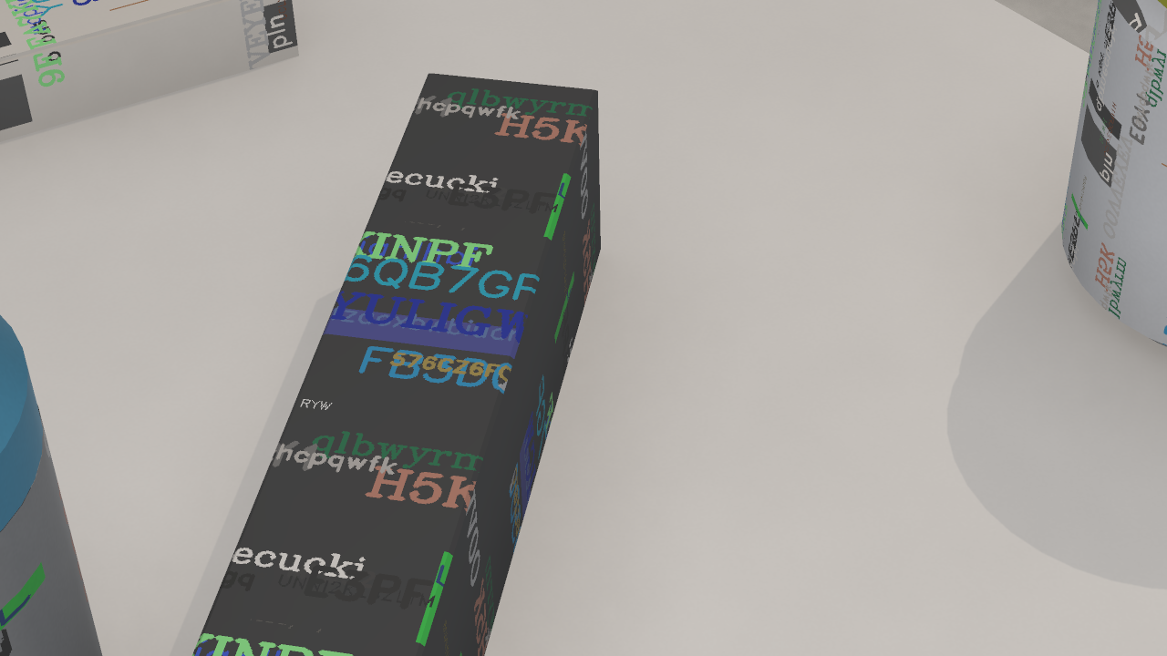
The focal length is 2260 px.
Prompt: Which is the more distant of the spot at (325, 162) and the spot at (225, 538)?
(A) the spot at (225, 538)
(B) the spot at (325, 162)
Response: B

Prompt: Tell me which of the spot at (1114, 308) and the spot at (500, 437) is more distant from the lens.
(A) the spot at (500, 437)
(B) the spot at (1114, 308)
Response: B

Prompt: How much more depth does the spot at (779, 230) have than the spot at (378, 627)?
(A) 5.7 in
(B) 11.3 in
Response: A

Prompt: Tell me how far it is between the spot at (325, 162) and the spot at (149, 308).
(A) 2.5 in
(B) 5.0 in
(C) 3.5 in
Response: A

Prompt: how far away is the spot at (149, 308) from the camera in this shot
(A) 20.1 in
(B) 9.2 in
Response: A

